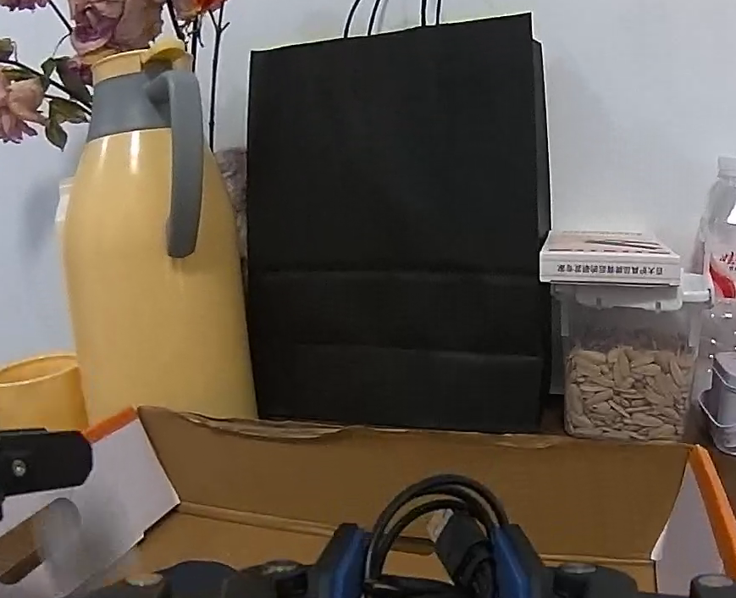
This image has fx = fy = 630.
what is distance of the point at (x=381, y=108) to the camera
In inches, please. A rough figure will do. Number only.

19

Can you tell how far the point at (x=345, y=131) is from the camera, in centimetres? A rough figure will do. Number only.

51

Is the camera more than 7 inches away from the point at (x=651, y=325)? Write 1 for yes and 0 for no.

1

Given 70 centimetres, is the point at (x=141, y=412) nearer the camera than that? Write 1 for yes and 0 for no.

1

